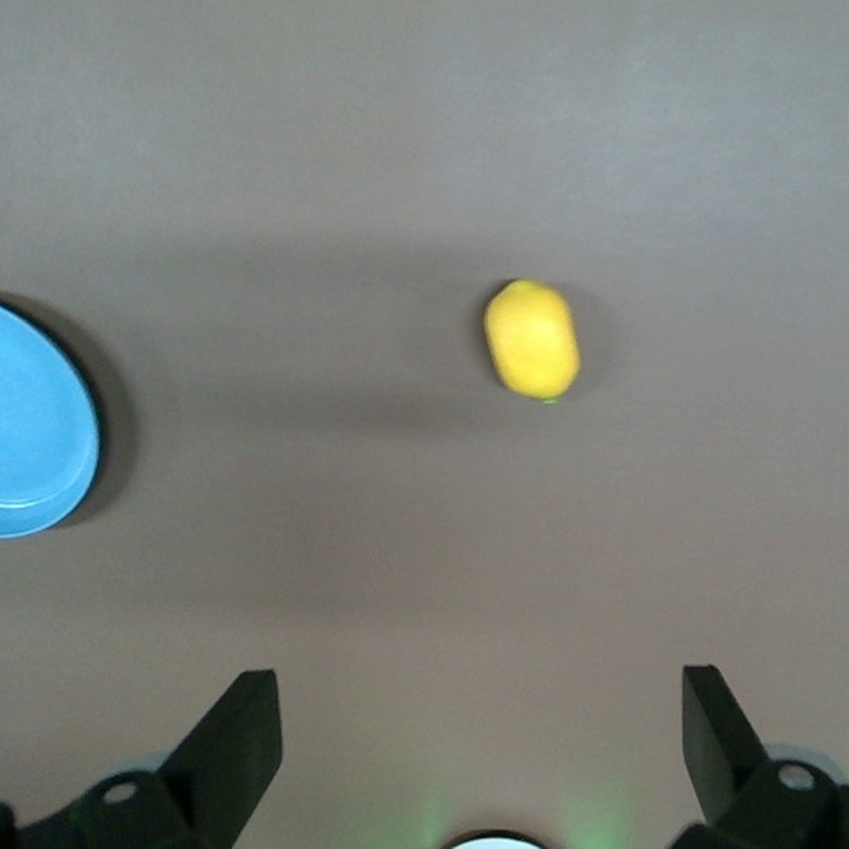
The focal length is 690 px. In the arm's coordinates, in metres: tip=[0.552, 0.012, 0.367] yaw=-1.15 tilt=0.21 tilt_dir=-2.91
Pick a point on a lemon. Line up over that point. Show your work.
Lemon: pixel (529, 326)
Spot straight below the gripper: (525, 364)
Gap right in the picture ≈ 0.002 m
Gap up in the picture ≈ 0.027 m
Picture right, in the arm's axes = (cos(yaw), sin(yaw)) = (cos(-1.15), sin(-1.15)) = (0.408, -0.913)
Picture up, in the arm's axes = (-sin(yaw), cos(yaw)) = (0.913, 0.408)
Move = gap right · picture right + gap up · picture up = 0.002 · (0.408, -0.913) + 0.027 · (0.913, 0.408) = (0.025, 0.009) m
Target = tip + move = (0.552, 0.012) + (0.025, 0.009) = (0.577, 0.021) m
Length of the move = √(0.025² + 0.009²) = 0.027 m
Lined up before moving (within 0.02 m)? 0.027 ≥ 0.02, so no
